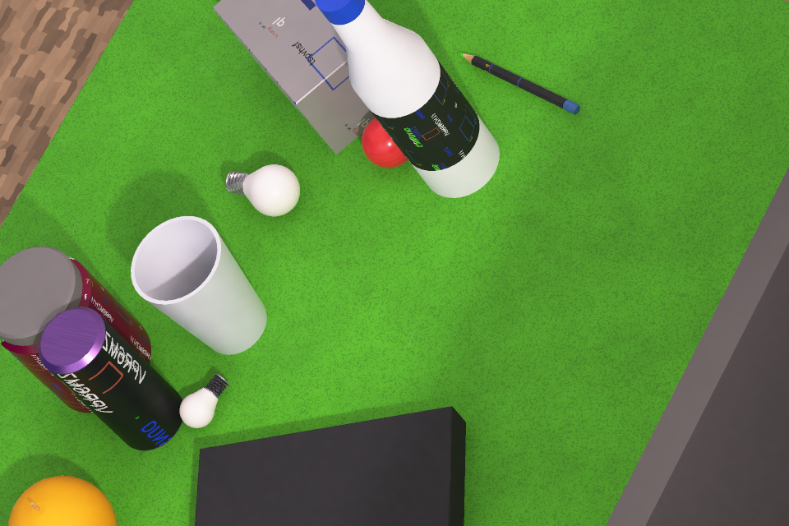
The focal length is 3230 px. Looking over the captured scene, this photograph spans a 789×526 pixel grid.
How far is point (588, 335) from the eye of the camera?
2.258 m

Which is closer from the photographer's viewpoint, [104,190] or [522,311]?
[522,311]

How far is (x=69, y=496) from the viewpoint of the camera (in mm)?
2285

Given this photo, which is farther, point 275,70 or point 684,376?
point 275,70

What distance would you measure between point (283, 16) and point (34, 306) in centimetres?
29.6

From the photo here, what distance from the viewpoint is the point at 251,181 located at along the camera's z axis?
2.400m

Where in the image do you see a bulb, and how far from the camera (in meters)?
[267,188], 2.388 meters

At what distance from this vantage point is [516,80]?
7.816ft

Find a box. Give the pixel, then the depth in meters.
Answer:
[302,62], 2.382 meters

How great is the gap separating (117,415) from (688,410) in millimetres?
768

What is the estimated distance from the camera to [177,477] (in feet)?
7.677

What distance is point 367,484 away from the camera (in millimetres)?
2238

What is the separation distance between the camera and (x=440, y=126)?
90.14 inches

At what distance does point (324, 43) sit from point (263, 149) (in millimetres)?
115

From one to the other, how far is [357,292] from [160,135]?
246 millimetres

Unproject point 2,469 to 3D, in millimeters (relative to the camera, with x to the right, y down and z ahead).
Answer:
(-292, 154, 2407)

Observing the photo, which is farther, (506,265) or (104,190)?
(104,190)

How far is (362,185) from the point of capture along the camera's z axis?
94.55 inches

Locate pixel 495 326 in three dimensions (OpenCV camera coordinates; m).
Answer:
(0.071, 0.045, 2.293)
